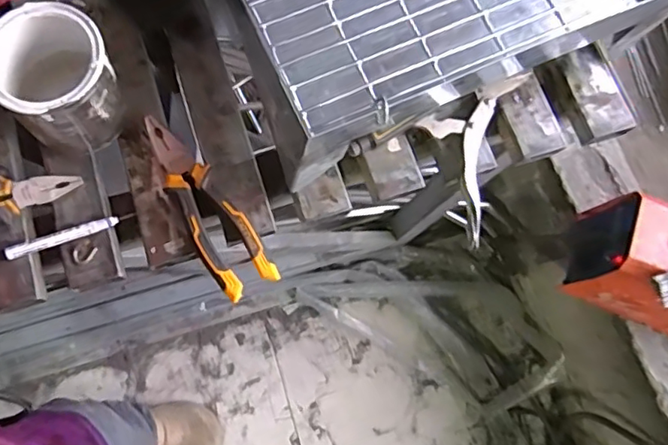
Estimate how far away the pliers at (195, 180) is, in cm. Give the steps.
Opposite edges: (147, 118), (244, 293)
True size across the view ≈ 18.9 cm
Size in the image = √((244 − 147)² + (293 − 118)²) = 200 px
Focal length ≈ 560 px
Depth = focal length × true size ÷ size in the image = 560 × 18.9 ÷ 200 = 52.9 cm
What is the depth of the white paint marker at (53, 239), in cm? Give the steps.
Opposite edges: (3, 255), (119, 220)
True size across the view ≈ 11.4 cm
Size in the image = √((119 − 3)² + (255 − 220)²) = 121 px
Depth = focal length × true size ÷ size in the image = 560 × 11.4 ÷ 121 = 52.8 cm
